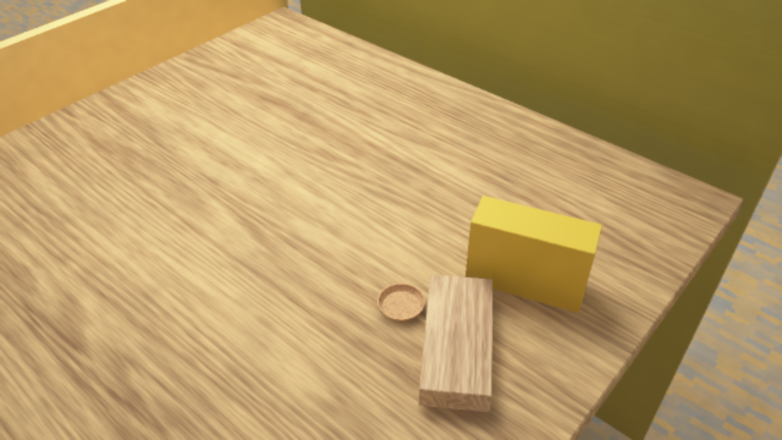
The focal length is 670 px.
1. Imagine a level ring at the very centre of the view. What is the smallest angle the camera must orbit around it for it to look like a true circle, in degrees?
47
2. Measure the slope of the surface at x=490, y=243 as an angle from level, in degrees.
90
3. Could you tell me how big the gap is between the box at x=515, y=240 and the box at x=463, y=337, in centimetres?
1
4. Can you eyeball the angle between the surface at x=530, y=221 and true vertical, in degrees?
90
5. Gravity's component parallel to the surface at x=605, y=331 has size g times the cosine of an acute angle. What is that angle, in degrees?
90
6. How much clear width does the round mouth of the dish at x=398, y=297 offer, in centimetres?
5
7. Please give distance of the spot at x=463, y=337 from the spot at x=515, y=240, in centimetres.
12
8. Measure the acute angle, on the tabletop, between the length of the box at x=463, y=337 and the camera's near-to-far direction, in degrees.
7
